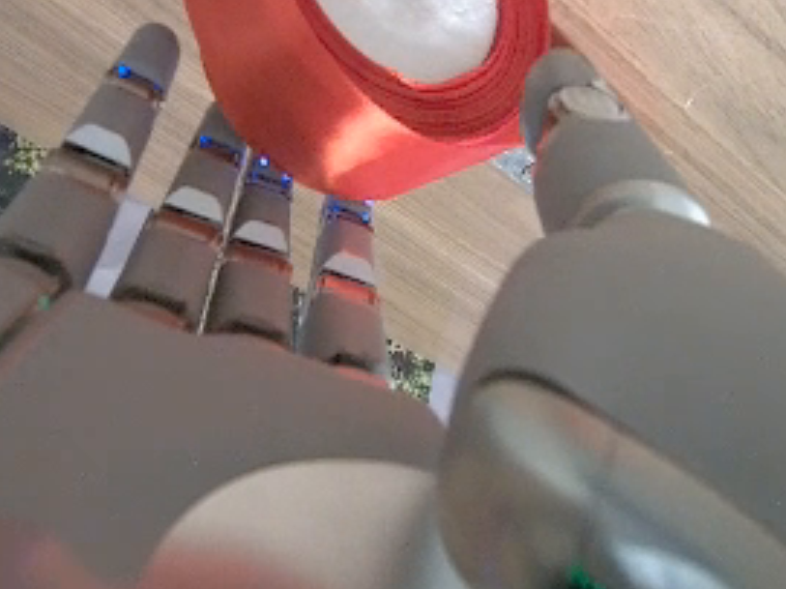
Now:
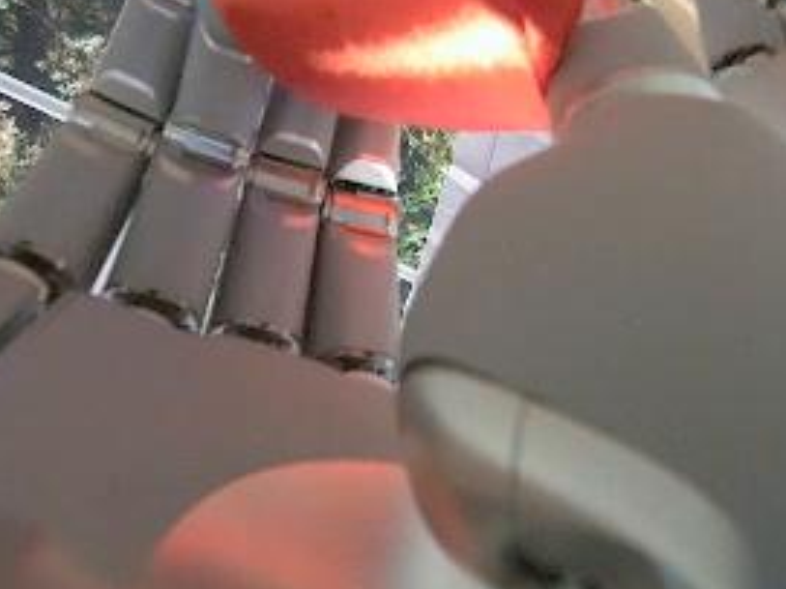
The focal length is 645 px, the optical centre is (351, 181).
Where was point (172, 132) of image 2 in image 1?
moved
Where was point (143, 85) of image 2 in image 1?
moved
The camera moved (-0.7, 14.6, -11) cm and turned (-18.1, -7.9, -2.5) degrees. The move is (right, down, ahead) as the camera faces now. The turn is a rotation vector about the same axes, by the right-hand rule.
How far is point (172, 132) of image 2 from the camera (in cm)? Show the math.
Same point in image 1: it moved, so can't triangulate
Depth ≈ 10.9 cm
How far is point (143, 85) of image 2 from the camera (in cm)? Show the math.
Same point in image 1: it moved, so can't triangulate
Depth ≈ 11.1 cm
